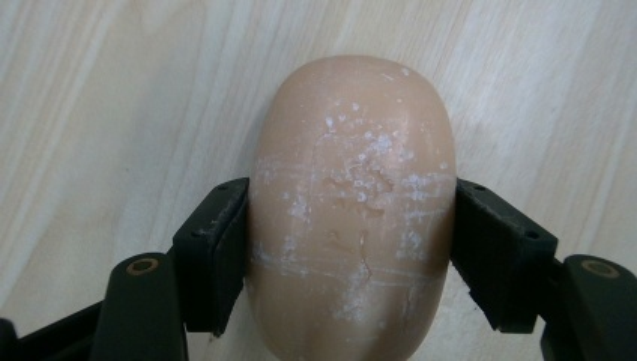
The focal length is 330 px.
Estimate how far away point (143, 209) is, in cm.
11.3
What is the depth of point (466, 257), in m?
0.084
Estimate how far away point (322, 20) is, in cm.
11.2
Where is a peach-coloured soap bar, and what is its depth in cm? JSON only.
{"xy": [352, 185], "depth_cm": 7.5}
